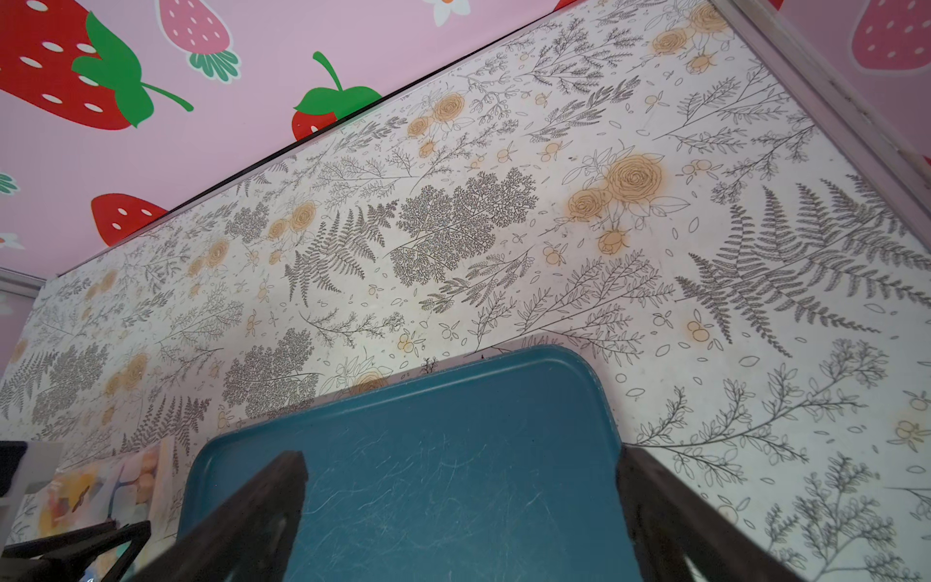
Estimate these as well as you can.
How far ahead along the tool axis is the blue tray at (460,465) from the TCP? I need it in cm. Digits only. 9.0
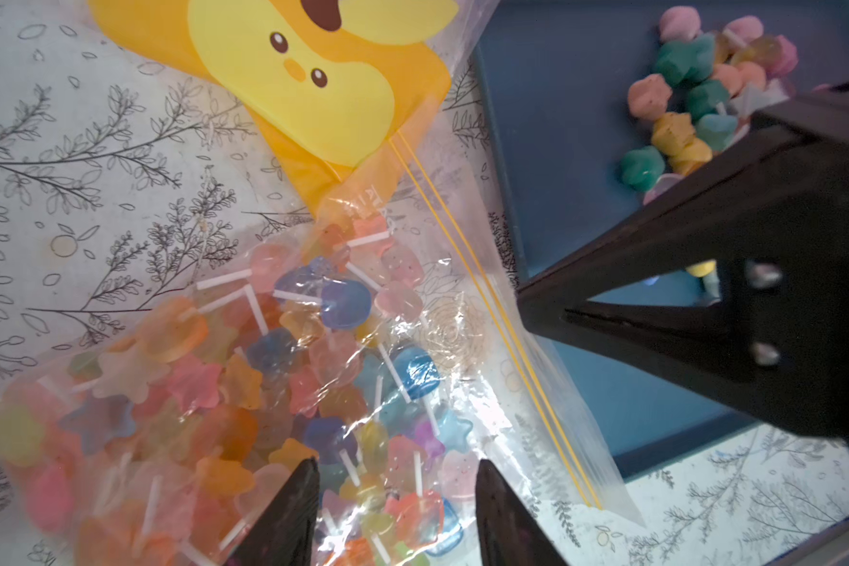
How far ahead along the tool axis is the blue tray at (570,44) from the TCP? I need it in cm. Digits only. 16.9
